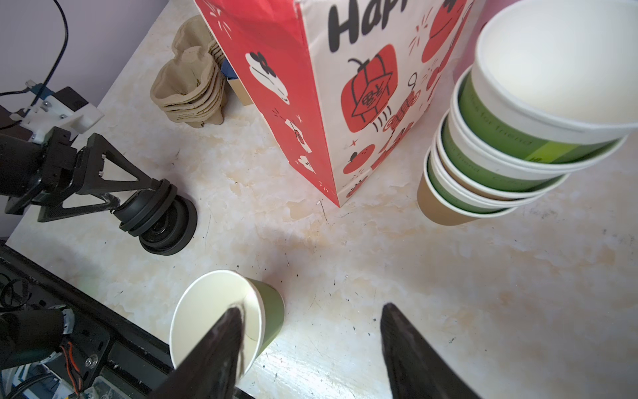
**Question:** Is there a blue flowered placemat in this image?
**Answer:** No

**Question:** Camera distance of the spot at (264, 250) in centimetres? Use a full sentence.
**Answer:** In this image, the depth of the spot at (264, 250) is roughly 32 centimeters.

**Question:** Find an open red-and-white paper bag and give the pixel.
**Answer:** (327, 85)

**Question:** Work out how far the lone lidless green paper cup is from the camera's viewpoint. (Unit: centimetres) Use a full sentence.
**Answer:** From the look of it, the lone lidless green paper cup is 21 centimeters from the camera.

